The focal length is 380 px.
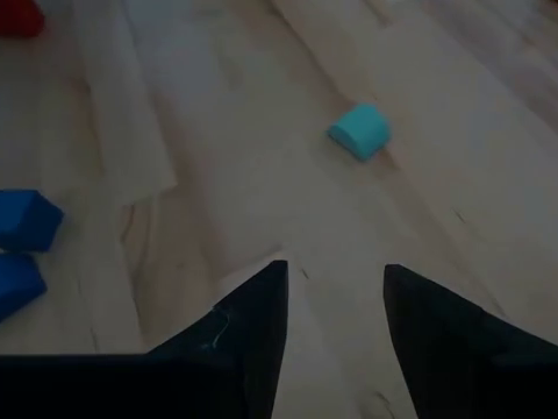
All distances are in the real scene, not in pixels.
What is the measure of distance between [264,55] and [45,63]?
0.209m

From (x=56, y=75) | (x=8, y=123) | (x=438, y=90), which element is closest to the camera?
(x=438, y=90)

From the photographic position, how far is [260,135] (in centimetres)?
28.4

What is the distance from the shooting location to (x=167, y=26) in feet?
1.225

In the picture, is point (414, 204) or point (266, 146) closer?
point (414, 204)

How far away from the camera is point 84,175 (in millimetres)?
288

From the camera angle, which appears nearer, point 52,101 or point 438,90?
point 438,90

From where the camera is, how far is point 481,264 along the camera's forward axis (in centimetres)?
20.9

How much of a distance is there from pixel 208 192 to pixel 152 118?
0.304 feet

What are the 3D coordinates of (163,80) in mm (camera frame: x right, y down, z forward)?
(-98, -110, 331)

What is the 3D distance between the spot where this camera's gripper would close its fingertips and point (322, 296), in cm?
11.1

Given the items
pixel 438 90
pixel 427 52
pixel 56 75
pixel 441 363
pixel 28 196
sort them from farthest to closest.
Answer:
pixel 56 75 > pixel 427 52 > pixel 438 90 > pixel 28 196 > pixel 441 363

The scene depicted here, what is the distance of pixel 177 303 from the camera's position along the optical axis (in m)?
0.226

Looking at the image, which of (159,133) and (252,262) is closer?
(252,262)

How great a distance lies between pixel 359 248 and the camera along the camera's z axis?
226 millimetres

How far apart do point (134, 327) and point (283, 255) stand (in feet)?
0.311

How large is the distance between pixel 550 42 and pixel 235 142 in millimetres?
268

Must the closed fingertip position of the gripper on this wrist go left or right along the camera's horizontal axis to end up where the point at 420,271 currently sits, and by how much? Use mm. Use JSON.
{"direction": "right", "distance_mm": 63}

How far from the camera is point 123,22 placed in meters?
0.387

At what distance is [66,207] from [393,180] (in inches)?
8.92

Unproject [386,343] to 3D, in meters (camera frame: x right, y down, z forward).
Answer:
(0.057, 0.071, 0.196)

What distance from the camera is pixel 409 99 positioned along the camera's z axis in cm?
28.1

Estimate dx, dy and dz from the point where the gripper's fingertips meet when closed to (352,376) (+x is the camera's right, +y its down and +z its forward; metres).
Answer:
(0.020, 0.066, 0.083)

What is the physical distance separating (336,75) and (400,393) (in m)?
0.236

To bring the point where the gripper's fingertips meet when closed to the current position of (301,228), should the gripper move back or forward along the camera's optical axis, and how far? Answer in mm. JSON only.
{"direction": "forward", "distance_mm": 131}

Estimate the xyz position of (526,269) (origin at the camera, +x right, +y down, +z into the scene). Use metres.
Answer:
(0.140, 0.034, 0.203)

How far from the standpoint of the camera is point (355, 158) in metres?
0.260
